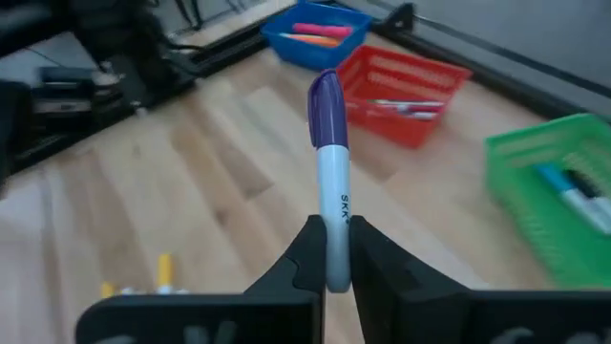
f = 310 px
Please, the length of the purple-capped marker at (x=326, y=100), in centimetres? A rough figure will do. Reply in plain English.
The estimated length of the purple-capped marker at (x=326, y=100) is 8 centimetres.

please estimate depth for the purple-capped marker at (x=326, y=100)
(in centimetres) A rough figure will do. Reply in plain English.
The purple-capped marker at (x=326, y=100) sits 11 centimetres from the camera.

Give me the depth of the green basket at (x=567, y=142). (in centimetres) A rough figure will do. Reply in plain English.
From the lens, the green basket at (x=567, y=142) is about 32 centimetres away.

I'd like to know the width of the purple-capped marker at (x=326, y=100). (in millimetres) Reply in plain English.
The purple-capped marker at (x=326, y=100) measures 10 millimetres across.

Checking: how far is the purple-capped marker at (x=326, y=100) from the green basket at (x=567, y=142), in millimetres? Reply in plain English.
From the purple-capped marker at (x=326, y=100) to the green basket at (x=567, y=142) it is 338 millimetres.

